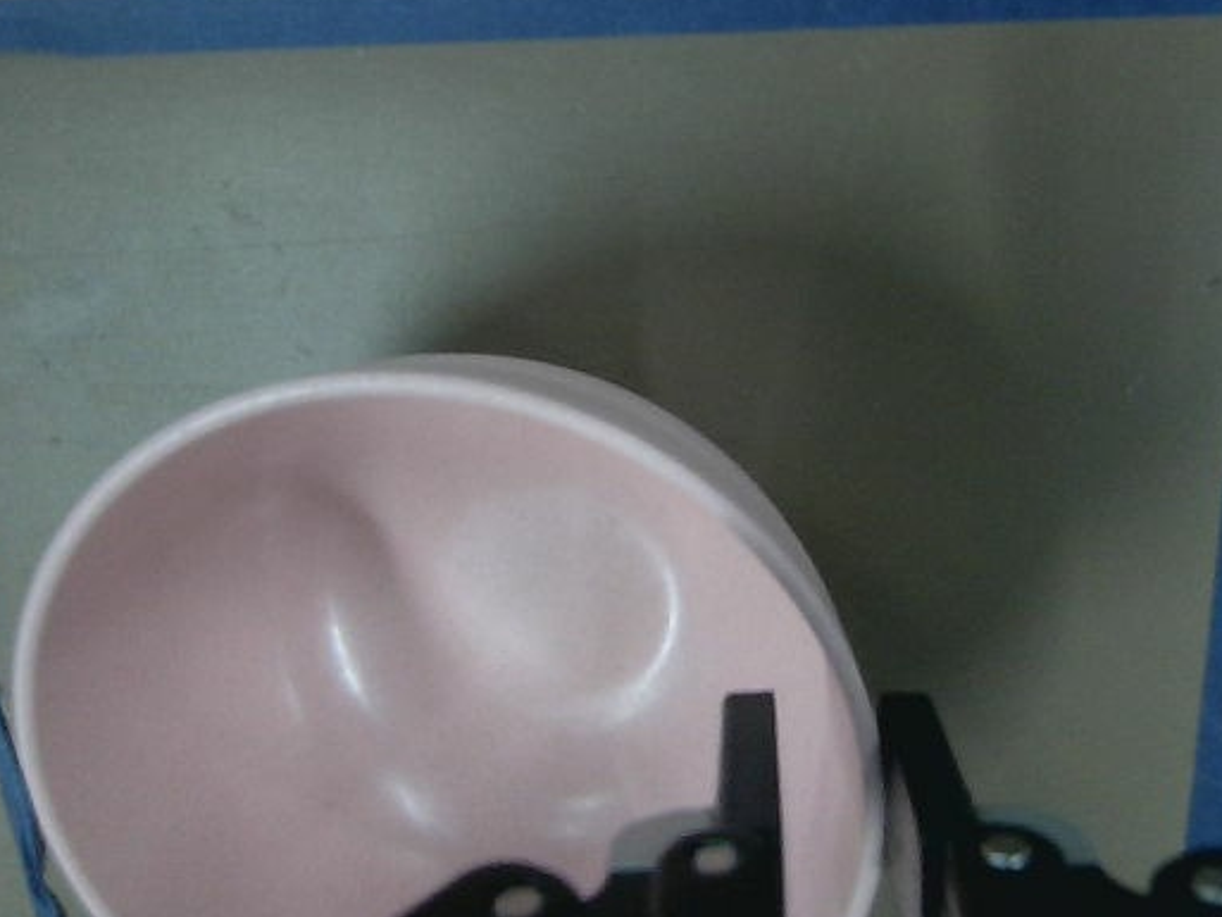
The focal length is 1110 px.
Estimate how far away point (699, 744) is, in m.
0.19
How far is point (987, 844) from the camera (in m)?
0.11
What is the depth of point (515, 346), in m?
0.19
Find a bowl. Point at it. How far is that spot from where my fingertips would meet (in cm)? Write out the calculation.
Where the fingertips would meet: at (825, 766), depth ≈ 16.0 cm
Bowl: at (334, 627), depth ≈ 18.3 cm
Forward = object depth − fingertip depth = 18.3 − 16.0 = 2.3 cm
Right of the fingertips ≈ -8.0 cm
Down from the fingertips ≈ -1.5 cm
Straight-line distance = √(forward² + right² + down²) = √(2.3² + (-8.0)² + (-1.5)²) = 8.5 cm
